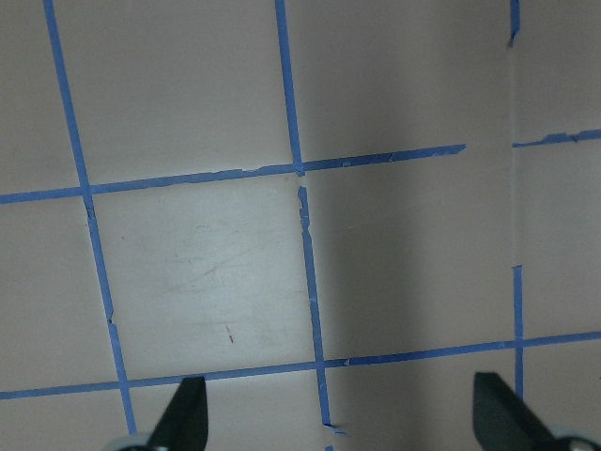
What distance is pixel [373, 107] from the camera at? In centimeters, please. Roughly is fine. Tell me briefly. Pixel [373, 107] is at a depth of 47 centimeters.
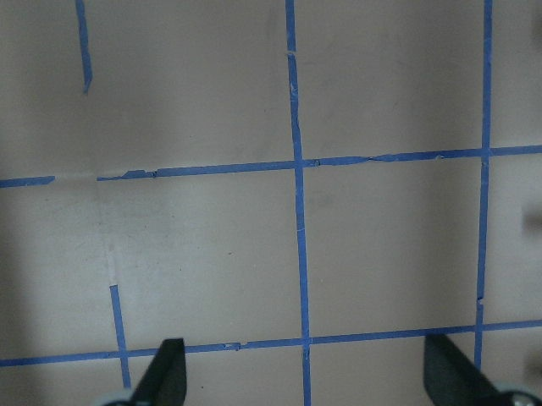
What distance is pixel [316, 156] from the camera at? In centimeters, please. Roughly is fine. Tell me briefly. Pixel [316, 156] is at a depth of 50 centimeters.
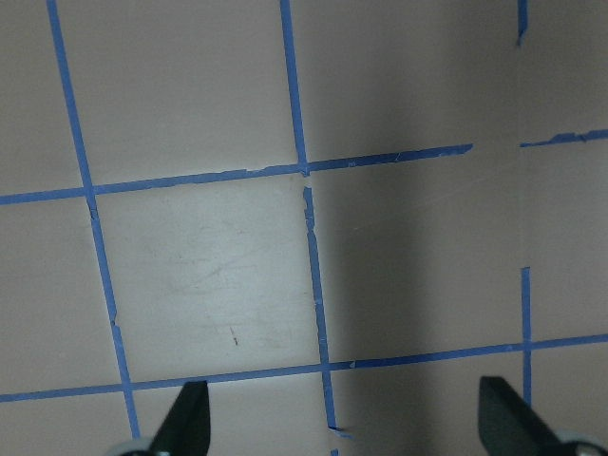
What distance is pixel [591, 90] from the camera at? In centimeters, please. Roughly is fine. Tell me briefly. Pixel [591, 90] is at a depth of 47 centimeters.
